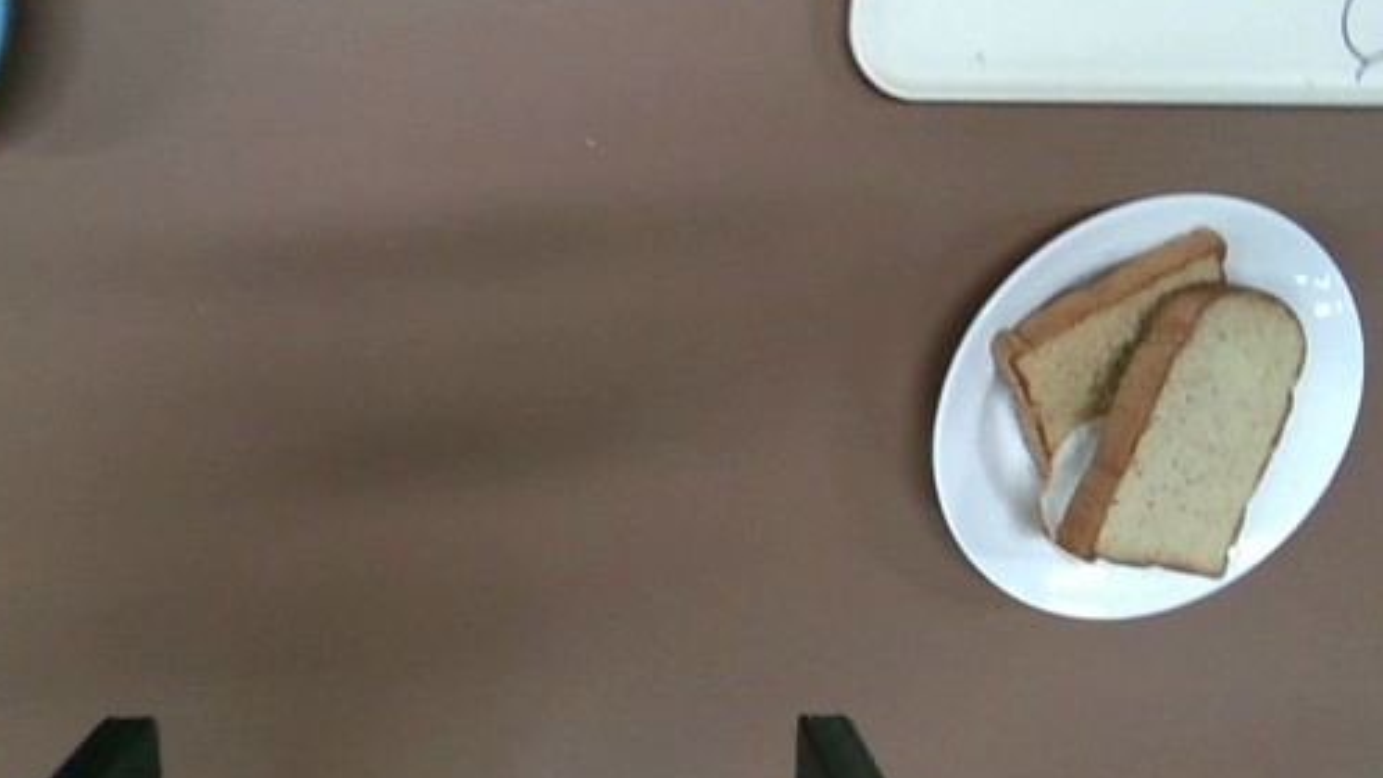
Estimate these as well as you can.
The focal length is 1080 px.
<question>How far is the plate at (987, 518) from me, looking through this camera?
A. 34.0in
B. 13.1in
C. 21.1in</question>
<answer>C</answer>
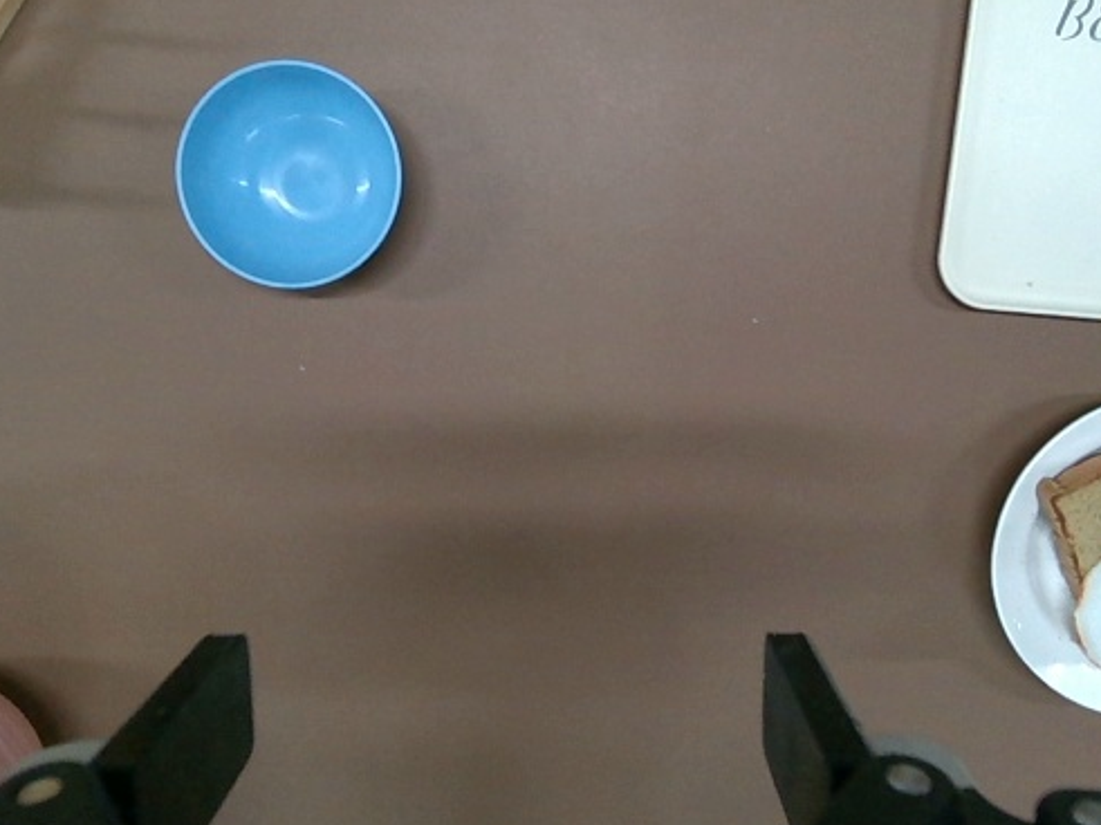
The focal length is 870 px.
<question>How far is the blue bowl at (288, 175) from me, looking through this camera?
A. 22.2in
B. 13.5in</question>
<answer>A</answer>
